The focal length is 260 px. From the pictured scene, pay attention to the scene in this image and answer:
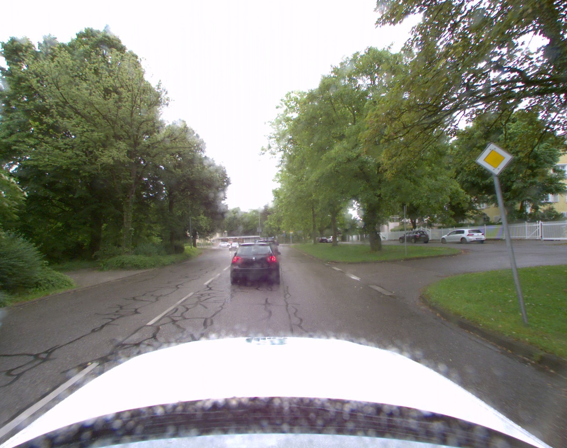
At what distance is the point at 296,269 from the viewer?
13.3 meters

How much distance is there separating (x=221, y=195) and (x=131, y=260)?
11172 mm

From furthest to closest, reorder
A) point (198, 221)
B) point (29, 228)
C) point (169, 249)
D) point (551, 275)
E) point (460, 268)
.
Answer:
point (198, 221) → point (169, 249) → point (29, 228) → point (460, 268) → point (551, 275)

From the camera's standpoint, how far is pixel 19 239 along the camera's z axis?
7981mm

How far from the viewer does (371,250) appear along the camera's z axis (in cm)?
1998

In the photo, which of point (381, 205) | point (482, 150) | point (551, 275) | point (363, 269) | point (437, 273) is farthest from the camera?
point (381, 205)

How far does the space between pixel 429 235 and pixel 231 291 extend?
105 feet

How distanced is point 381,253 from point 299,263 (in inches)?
222

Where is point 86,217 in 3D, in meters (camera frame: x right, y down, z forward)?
(-13.41, -0.44, 16.68)

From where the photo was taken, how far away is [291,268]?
45.6 ft

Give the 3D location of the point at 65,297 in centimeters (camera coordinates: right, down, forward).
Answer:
(-678, 224, 744)

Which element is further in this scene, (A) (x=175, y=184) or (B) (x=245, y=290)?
(A) (x=175, y=184)

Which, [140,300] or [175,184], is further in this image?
[175,184]

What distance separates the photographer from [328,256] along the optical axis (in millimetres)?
19865

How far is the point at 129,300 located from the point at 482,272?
34.5 feet

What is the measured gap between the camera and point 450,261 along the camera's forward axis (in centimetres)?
1307

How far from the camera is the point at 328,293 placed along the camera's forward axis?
744 centimetres

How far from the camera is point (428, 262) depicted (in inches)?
528

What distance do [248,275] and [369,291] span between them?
368cm

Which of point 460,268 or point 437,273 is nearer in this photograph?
point 437,273

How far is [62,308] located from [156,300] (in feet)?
7.29

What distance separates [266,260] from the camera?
8205 mm

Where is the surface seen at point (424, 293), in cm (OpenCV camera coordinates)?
(350, 172, 676)
